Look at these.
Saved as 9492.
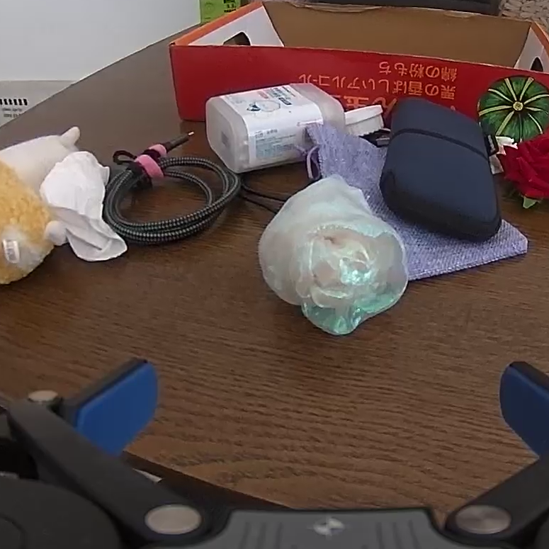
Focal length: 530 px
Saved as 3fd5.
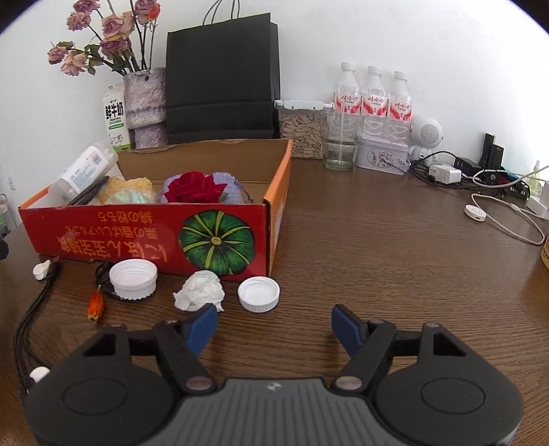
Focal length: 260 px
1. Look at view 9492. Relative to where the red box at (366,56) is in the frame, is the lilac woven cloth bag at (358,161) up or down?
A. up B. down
B
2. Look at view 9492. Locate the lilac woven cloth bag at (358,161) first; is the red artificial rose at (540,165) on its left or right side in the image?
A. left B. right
B
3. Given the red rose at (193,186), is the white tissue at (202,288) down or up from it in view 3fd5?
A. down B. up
A
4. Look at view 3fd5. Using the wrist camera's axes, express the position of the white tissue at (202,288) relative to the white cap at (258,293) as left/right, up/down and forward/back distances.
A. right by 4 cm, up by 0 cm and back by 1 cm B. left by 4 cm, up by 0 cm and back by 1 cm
B
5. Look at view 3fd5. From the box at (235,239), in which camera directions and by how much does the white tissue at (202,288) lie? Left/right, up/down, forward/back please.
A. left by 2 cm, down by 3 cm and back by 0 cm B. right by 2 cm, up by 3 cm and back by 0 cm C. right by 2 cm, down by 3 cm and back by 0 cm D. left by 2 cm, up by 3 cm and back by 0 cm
A
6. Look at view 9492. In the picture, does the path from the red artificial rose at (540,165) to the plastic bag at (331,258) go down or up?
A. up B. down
B
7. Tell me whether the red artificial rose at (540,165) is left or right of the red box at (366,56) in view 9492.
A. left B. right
B
